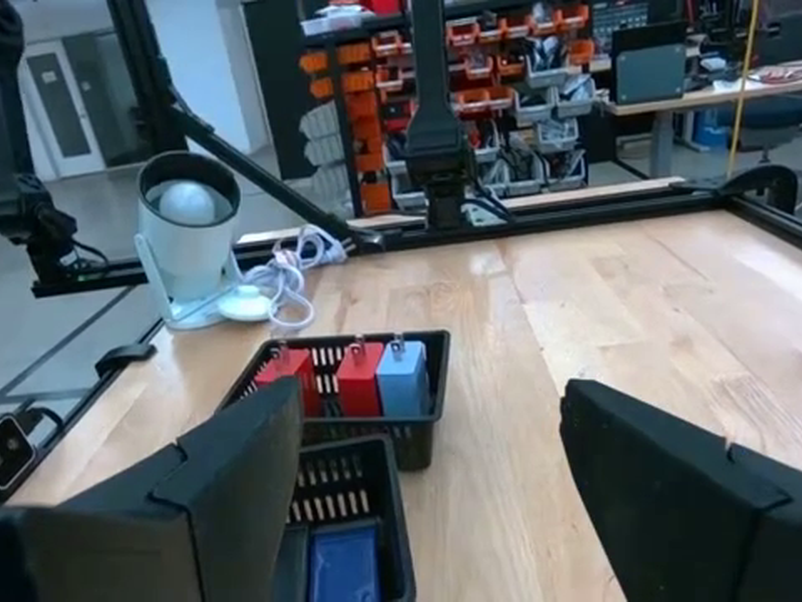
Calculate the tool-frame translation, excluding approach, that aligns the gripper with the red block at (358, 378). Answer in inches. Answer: 1.0 inches left; 4.9 inches down.
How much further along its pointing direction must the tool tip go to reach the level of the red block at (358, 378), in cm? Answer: 23.5 centimetres.
